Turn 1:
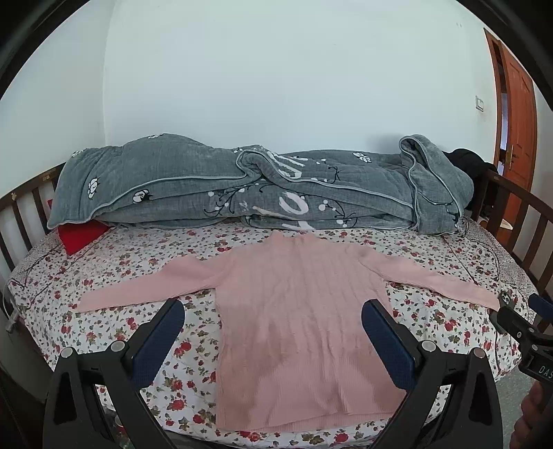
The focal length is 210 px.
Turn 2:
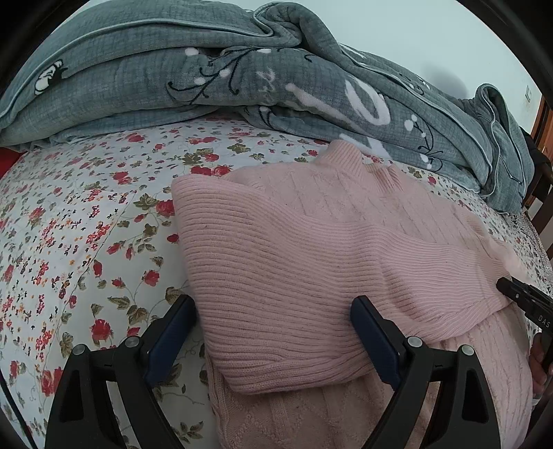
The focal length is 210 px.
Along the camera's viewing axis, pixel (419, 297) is 116 millimetres out.
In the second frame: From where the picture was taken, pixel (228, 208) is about 117 millimetres away.
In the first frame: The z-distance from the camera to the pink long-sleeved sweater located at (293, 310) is 398 millimetres.
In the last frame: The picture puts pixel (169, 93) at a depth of 219 millimetres.
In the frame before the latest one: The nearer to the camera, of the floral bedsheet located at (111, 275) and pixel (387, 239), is the floral bedsheet located at (111, 275).
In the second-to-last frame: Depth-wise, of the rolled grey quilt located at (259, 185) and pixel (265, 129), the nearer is the rolled grey quilt located at (259, 185).
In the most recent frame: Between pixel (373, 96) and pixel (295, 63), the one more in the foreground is pixel (295, 63).
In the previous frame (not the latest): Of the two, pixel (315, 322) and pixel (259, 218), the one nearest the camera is pixel (315, 322).
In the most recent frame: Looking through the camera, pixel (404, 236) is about 159 millimetres away.
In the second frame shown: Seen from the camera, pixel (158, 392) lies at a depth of 72 millimetres.
